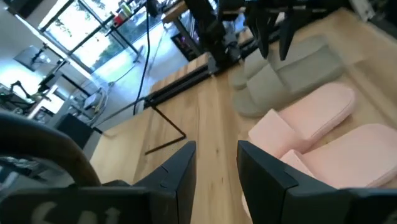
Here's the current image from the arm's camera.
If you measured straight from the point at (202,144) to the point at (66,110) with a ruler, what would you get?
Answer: 3523 millimeters
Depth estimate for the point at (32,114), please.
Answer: 2976 millimeters
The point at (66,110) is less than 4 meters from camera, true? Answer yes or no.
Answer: yes
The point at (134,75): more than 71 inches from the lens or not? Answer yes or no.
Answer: yes
